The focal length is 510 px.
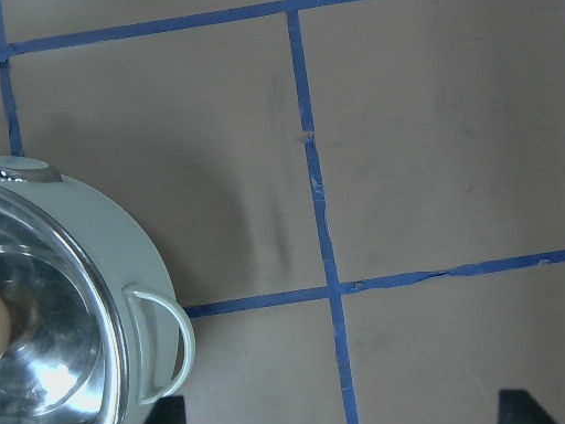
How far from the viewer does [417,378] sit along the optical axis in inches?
16.67

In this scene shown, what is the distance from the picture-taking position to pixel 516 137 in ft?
1.35

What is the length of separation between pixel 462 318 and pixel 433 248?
0.209 feet

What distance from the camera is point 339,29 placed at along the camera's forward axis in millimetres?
415

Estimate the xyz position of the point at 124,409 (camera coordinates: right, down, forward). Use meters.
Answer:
(-0.094, 0.117, 0.306)

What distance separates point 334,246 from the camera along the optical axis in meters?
0.42

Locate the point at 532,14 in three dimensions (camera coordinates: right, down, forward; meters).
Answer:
(0.203, -0.161, 0.407)

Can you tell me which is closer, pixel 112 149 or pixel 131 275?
pixel 131 275

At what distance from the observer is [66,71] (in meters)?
0.43

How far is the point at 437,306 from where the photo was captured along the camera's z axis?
16.53 inches

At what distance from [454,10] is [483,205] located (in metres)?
0.16

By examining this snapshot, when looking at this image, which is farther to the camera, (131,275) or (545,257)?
(545,257)

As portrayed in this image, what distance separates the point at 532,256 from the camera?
414 mm

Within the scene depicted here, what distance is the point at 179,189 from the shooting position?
42.7 cm

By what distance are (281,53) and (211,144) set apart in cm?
9.4

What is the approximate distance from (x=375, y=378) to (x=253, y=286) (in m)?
0.13

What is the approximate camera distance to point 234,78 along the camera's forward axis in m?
0.42

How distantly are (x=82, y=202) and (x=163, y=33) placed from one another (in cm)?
16.2

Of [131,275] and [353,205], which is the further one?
[353,205]

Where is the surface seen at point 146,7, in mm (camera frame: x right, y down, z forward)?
(-111, -167, 423)

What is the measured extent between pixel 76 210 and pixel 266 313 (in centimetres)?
17.4
